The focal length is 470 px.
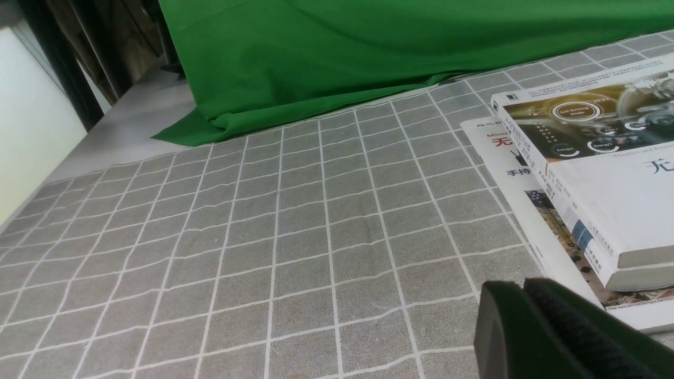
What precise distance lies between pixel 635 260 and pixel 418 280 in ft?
0.428

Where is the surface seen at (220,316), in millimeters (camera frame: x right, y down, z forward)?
(-87, 89, 351)

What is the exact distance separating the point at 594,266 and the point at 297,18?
0.436 m

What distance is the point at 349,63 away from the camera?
2.032ft

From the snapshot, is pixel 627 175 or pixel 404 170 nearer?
pixel 627 175

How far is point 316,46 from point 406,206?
0.285 metres

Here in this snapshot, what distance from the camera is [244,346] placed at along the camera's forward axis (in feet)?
1.057

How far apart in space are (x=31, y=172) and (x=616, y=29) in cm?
91.8

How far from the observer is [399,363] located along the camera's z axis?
11.03 inches

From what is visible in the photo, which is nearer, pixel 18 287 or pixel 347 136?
pixel 18 287

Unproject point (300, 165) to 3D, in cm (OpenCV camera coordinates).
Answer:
(-4.3, -3.4, 52.5)

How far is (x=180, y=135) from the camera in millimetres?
676

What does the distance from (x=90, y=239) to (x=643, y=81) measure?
1.771 feet

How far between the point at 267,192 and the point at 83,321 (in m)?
0.199

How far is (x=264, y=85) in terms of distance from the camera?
2.006 ft

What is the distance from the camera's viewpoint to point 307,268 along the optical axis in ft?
1.227

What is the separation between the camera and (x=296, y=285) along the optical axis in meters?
0.361

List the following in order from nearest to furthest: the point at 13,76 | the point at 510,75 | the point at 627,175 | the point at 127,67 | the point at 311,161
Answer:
the point at 627,175, the point at 311,161, the point at 510,75, the point at 13,76, the point at 127,67

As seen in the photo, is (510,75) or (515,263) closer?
(515,263)

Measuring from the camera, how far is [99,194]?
579 millimetres

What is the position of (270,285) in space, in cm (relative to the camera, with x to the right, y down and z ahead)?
(-5.3, 6.9, 36.8)

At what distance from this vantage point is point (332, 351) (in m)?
0.300

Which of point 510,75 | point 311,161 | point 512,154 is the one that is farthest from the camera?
point 510,75
